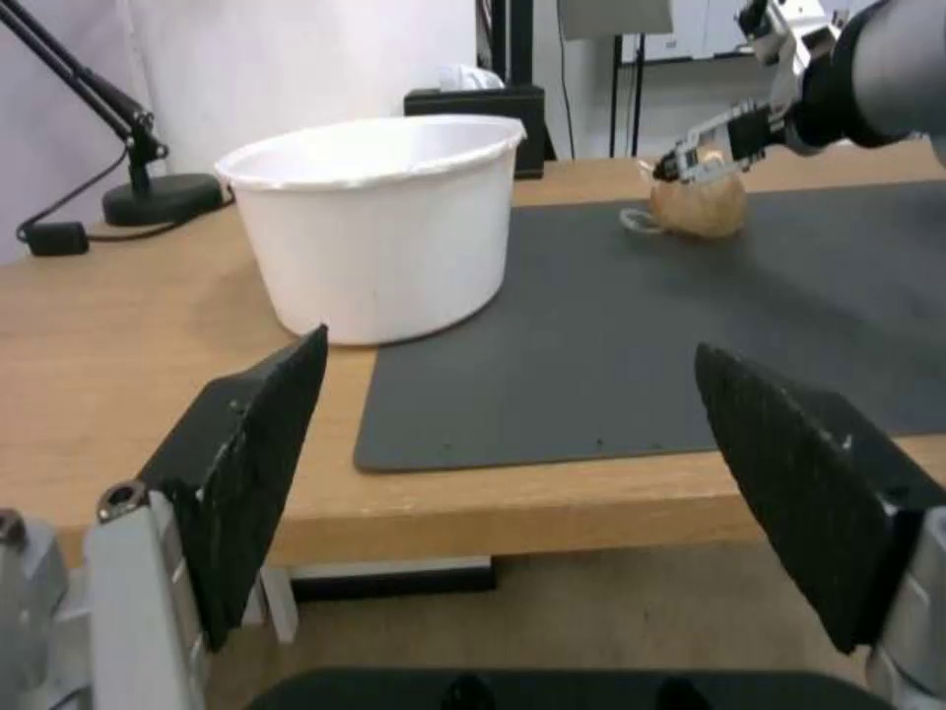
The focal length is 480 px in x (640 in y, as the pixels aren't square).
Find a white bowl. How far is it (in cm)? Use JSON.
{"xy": [384, 216], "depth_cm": 28.1}
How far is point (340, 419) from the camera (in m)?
0.267
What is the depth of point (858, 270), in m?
0.390
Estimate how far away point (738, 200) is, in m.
0.457
